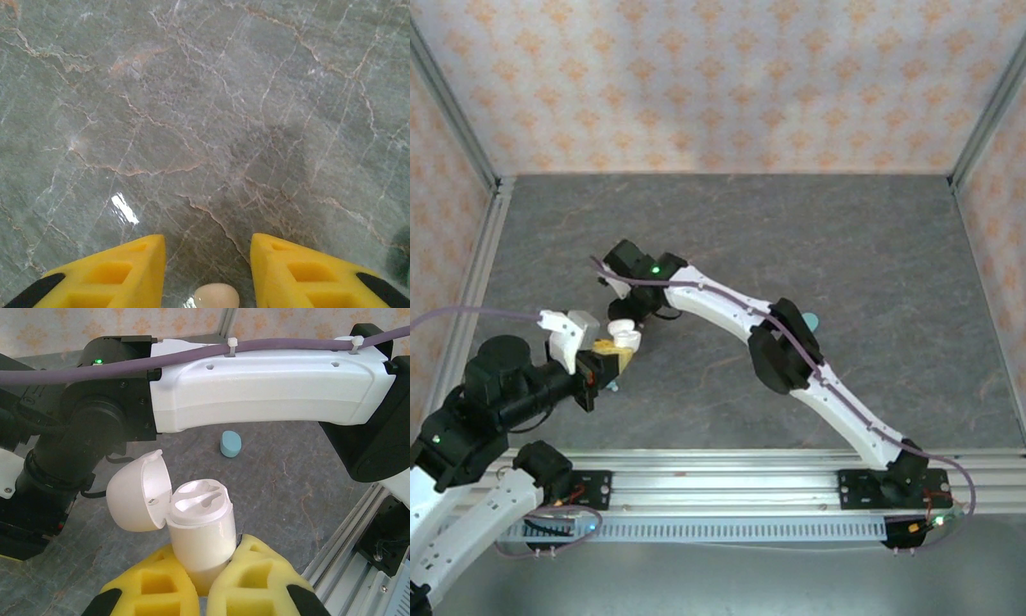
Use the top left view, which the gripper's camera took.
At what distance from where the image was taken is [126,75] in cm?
10.6

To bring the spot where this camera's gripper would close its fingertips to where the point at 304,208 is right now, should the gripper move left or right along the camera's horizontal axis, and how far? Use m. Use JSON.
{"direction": "right", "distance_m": 0.035}

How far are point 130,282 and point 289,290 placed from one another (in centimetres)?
3.8

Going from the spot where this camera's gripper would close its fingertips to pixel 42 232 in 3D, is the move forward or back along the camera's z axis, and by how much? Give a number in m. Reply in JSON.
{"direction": "forward", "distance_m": 0.021}

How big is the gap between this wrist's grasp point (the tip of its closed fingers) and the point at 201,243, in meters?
0.006

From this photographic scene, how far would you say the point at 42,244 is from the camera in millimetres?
115

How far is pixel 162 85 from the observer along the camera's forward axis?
0.337 ft

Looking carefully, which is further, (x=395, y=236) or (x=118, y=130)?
(x=118, y=130)

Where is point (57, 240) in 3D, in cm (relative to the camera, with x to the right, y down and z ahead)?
(-6.8, 4.0, 11.3)

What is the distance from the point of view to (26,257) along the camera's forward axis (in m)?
0.116

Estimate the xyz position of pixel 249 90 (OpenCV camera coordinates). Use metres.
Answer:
(0.016, -0.023, 0.095)

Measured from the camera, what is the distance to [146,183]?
4.09 inches

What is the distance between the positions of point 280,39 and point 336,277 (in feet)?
0.261

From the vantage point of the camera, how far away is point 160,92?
10.3cm

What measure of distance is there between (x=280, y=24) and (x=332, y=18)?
1.8cm

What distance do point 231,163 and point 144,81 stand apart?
50mm

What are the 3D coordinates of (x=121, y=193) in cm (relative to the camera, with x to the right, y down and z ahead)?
(-3.7, 1.8, 10.6)

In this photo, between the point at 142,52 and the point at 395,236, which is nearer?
the point at 395,236

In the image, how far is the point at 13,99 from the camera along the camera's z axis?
11.9 centimetres

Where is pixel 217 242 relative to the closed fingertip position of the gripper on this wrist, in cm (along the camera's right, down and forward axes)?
(0.3, 0.0, 0.4)

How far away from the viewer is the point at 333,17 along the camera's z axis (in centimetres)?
8.9

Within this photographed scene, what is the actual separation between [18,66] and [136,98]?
6.5 cm

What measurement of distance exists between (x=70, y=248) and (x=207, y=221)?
0.213 ft

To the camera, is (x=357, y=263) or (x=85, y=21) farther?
(x=85, y=21)

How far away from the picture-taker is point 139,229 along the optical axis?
104 millimetres
